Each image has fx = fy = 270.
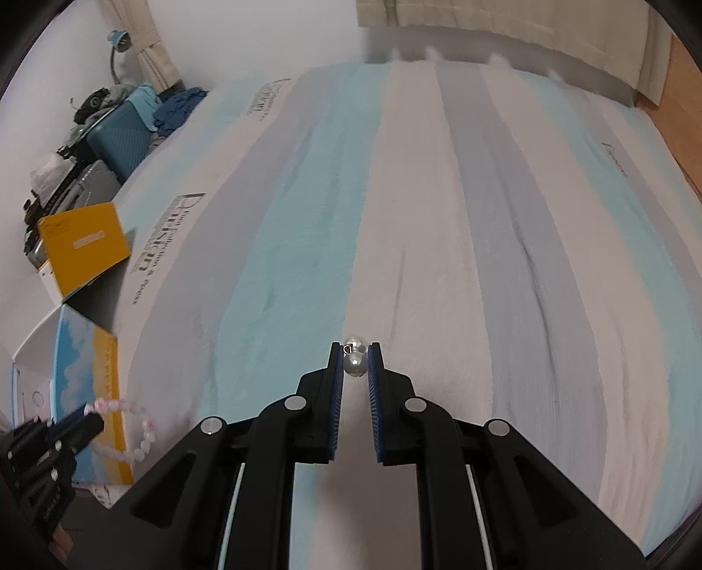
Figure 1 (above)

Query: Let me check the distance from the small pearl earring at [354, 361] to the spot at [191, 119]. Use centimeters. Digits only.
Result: 110
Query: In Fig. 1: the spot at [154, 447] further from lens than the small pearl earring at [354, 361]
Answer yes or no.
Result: yes
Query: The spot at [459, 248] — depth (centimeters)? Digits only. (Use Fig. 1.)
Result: 31
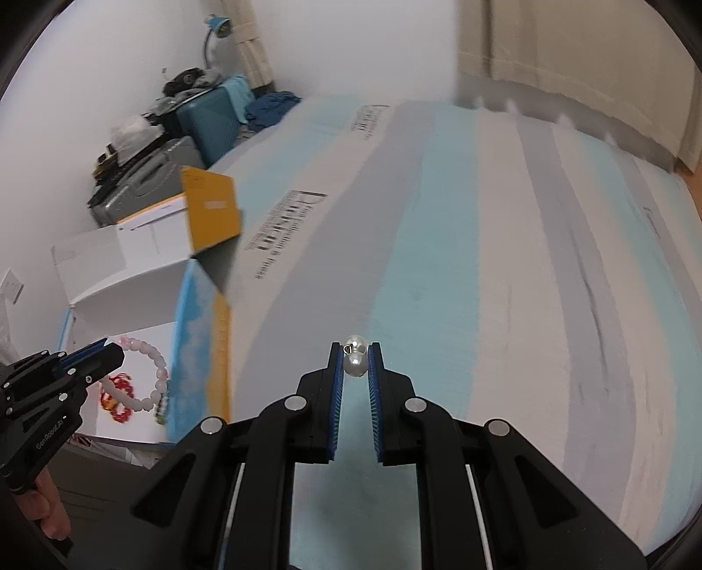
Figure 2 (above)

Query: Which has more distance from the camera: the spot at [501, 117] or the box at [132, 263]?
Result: spot at [501, 117]
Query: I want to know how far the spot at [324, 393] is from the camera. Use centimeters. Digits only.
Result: 8
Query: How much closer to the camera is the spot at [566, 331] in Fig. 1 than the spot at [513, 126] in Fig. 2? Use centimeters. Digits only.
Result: 48
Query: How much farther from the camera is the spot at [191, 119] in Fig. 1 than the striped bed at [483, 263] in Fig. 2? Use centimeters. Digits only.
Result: 33
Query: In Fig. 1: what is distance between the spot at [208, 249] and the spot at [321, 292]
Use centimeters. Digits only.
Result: 21
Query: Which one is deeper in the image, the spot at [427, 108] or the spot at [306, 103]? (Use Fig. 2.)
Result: spot at [306, 103]
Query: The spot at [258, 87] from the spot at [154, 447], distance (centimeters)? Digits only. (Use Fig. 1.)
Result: 103
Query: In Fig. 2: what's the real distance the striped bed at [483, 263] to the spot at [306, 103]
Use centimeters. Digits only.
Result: 104
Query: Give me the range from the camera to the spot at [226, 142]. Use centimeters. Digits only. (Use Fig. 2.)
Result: 90
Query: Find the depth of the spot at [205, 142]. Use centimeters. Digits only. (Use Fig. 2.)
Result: 82
